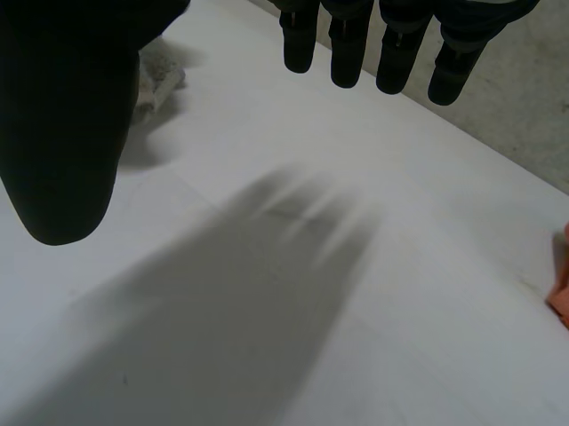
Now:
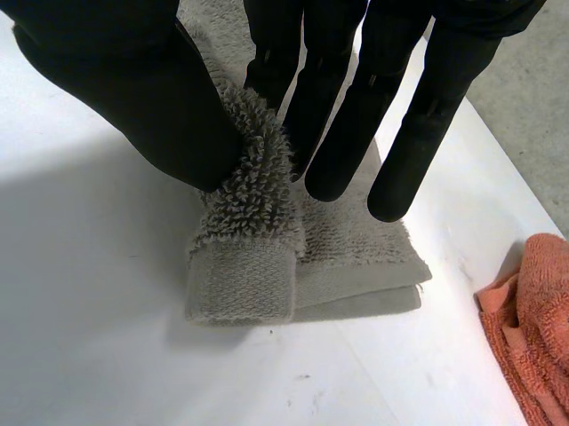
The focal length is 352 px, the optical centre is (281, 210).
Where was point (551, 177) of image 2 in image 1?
[553, 160]
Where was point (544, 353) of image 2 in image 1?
out of view
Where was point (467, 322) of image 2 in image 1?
[554, 333]
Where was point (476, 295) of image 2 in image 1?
[547, 302]
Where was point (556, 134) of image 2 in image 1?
[539, 122]
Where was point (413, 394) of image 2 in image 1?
out of view
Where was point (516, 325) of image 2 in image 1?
out of view
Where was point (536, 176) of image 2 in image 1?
[539, 164]
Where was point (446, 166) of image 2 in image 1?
[459, 189]
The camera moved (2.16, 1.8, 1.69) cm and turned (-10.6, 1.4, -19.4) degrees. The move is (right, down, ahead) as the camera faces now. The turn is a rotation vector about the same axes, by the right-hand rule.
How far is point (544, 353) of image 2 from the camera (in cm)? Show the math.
Same point in image 1: out of view, so can't triangulate
Estimated depth: about 22.9 cm
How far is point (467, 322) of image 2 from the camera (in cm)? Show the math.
Same point in image 1: (554, 333)
Lens distortion: small
Without the rotation = (554, 333) rotated by (10.6, -1.4, 19.4) degrees = (483, 337)
Shift in x = 483 - 467 = 16 px
Pixels from centre = 483 - 281 = 202 px
Depth = (focal length * move right - pixels from centre * move ahead) / shift = (352 * 2.16 - 202 * 1.69) / 16 = (760.32 - 341.38) / 16 = 418.94 / 16 = 26.2 cm
